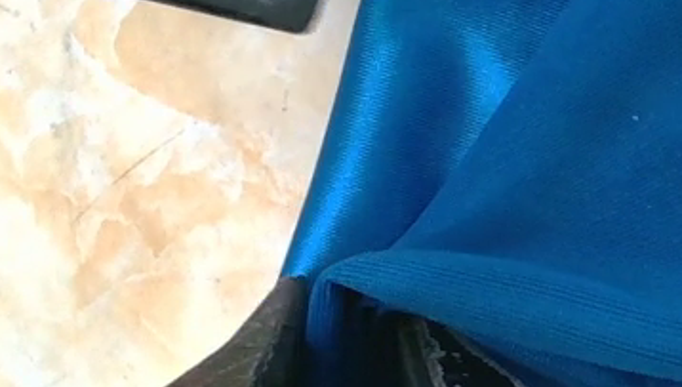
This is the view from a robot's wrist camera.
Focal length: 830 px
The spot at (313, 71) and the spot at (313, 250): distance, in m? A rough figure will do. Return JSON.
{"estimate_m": 0.04}

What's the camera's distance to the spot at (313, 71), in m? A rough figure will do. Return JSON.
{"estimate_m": 0.16}

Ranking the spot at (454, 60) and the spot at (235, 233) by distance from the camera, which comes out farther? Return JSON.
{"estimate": "spot at (235, 233)"}

